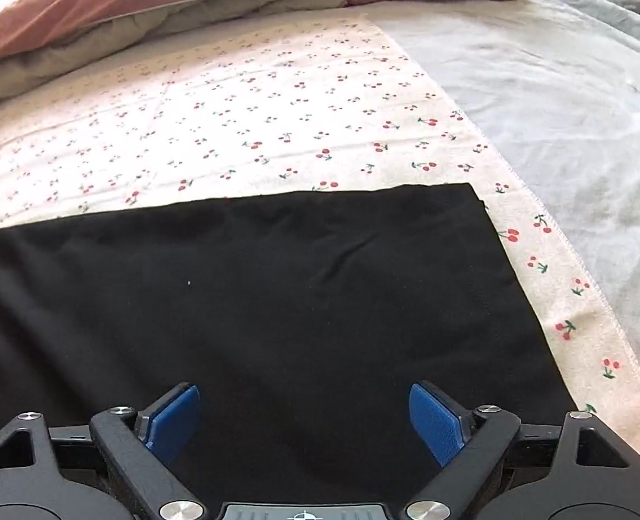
What's the z-distance of point (12, 357) from the camera? In inches, please. Round it.
8 inches

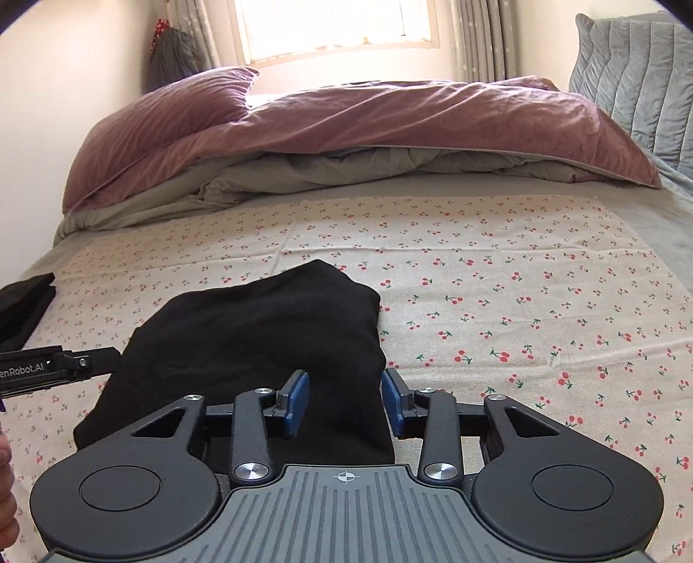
What's the z-distance of point (259, 147) from the camera? In inches, please. Round it.
23 inches

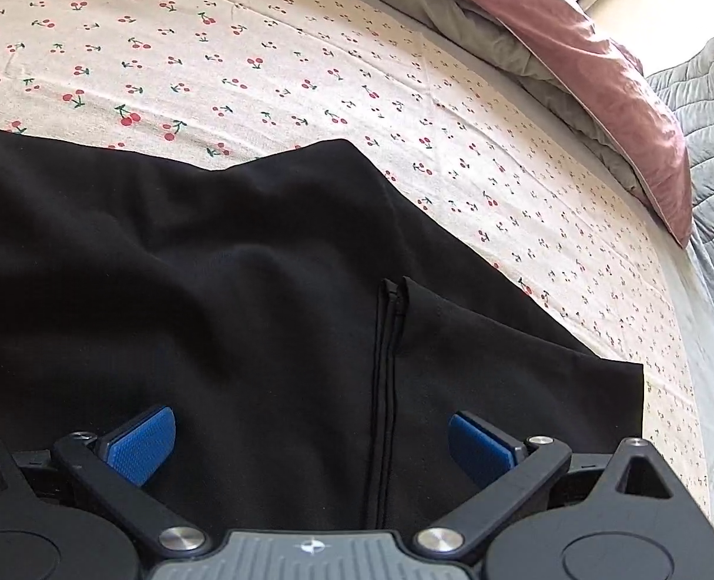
What's the z-distance of point (579, 43) from the camera? In inches, please. Round it.
24 inches

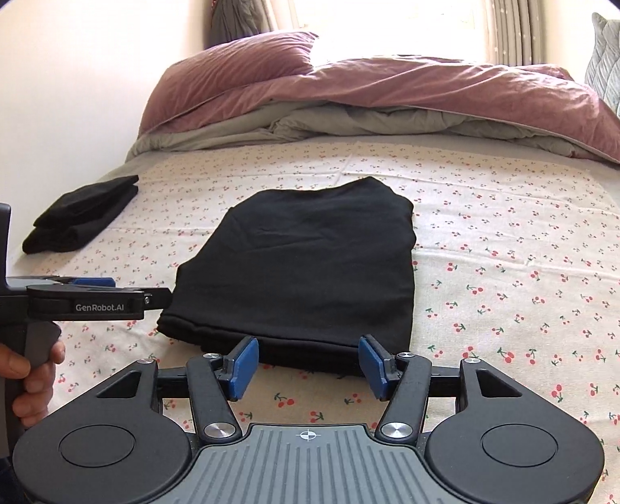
What's the z-distance of point (234, 308) from the camera? In inches, please. Round it.
11 inches

